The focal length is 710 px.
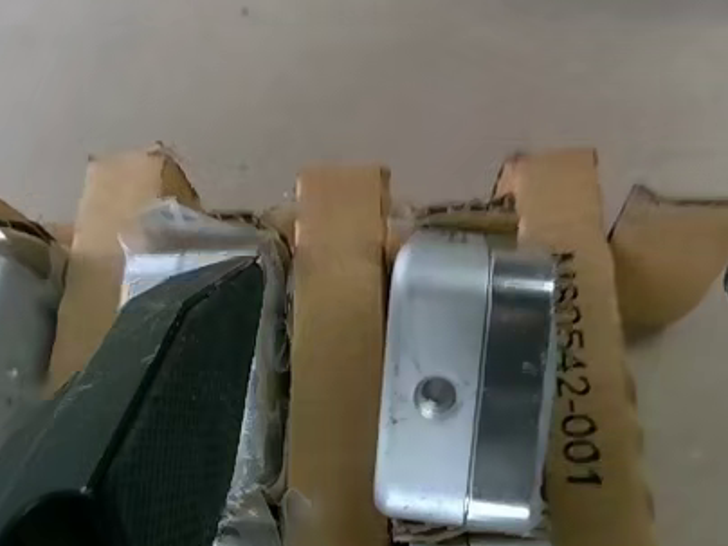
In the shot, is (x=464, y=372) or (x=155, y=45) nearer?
(x=464, y=372)

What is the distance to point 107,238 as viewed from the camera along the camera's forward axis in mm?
146

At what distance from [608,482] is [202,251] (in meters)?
0.083

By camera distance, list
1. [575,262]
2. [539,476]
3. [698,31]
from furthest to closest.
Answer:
[698,31]
[575,262]
[539,476]

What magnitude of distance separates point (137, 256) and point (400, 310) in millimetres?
54

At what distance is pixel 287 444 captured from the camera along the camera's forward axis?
0.127m

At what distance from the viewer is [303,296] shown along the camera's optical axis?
0.138m

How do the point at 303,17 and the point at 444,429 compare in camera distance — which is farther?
the point at 303,17

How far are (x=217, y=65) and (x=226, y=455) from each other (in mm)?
150

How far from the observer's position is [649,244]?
0.135 meters

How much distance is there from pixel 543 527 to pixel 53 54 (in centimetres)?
19.2

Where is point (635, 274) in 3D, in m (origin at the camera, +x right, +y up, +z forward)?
(0.056, -0.001, 0.143)

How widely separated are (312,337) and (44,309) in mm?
50

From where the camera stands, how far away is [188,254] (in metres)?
0.134

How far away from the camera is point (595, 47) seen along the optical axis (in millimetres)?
201

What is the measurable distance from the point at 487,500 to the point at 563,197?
6.4 centimetres

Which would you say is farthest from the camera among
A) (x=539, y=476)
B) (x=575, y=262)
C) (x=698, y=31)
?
(x=698, y=31)

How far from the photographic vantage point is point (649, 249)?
136 mm

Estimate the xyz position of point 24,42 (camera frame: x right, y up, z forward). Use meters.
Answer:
(-0.103, 0.070, 0.222)

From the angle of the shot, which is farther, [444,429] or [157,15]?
[157,15]

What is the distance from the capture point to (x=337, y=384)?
131mm

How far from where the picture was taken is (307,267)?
0.141 metres

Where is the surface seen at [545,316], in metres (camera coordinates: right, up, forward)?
(0.028, -0.007, 0.110)
